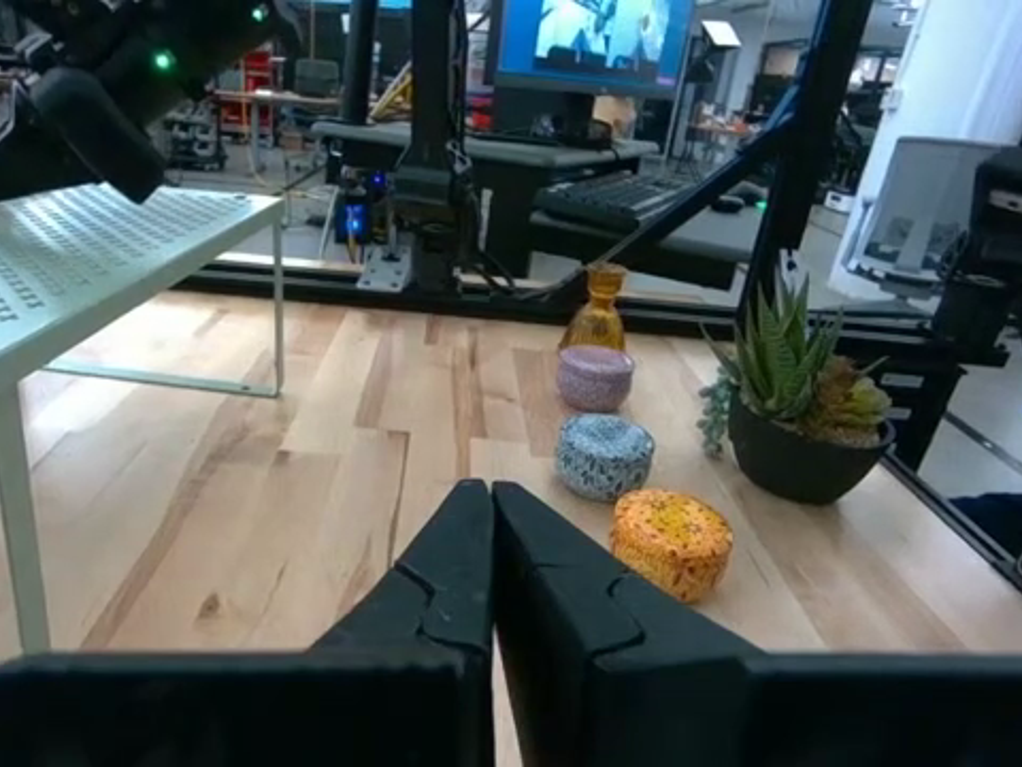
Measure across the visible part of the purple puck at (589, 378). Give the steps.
Physical size ~ 6.1 cm
Edge pixels: (557, 374), (631, 384)
Size in pixels = sqrt((631 - 557)**2 + (384 - 374)**2) = 75 px
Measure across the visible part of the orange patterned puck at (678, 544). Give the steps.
Physical size ~ 6.1 cm
Edge pixels: (616, 507), (722, 570)
Size in pixels = sqrt((722 - 616)**2 + (570 - 507)**2) = 123 px
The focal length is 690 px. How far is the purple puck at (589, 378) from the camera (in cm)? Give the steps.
Distance = focal length * physical size / size in pixels = 690 * 6.1 / 75 = 56.1 cm
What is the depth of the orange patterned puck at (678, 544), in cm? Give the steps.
Distance = focal length * physical size / size in pixels = 690 * 6.1 / 123 = 34.2 cm
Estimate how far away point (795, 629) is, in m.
0.36
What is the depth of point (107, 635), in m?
0.33
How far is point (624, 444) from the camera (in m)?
0.46
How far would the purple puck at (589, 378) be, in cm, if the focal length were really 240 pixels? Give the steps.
Distance = focal length * physical size / size in pixels = 240 * 6.1 / 75 = 19.5 cm
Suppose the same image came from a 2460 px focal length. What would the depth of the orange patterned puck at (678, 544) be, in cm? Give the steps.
Distance = focal length * physical size / size in pixels = 2460 * 6.1 / 123 = 122.0 cm
